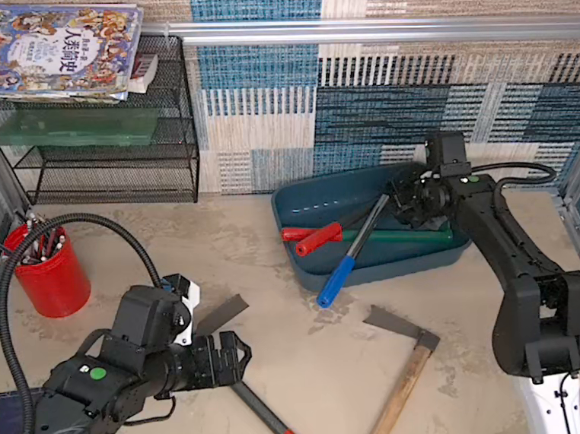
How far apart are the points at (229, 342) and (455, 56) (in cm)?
67.5
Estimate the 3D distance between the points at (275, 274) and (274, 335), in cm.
12.1
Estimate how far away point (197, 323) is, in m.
0.96
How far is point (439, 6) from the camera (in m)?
0.95
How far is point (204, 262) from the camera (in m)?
1.14
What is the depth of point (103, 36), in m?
0.83
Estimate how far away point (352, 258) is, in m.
1.01
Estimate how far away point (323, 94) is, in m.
1.09
